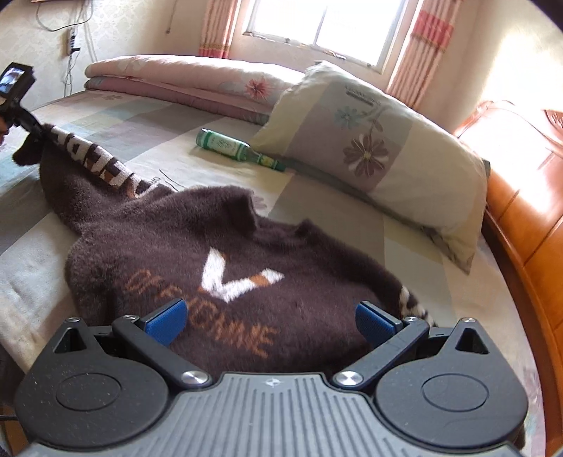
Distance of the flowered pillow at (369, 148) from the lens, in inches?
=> 22.7 in
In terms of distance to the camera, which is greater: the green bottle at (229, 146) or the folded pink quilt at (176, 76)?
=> the folded pink quilt
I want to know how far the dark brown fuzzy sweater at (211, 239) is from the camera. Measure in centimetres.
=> 38.9 cm
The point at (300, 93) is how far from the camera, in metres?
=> 0.632 m
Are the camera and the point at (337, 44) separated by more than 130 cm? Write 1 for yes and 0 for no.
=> 1
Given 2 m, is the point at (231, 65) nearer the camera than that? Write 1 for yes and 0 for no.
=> 1
